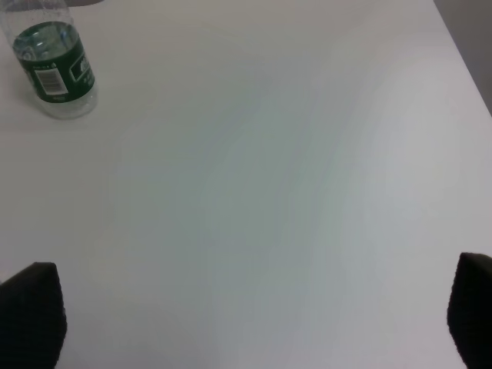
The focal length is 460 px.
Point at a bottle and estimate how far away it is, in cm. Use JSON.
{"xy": [40, 31], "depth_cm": 38.5}
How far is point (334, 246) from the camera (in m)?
0.357
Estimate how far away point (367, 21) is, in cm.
53.6
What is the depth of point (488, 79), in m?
0.789
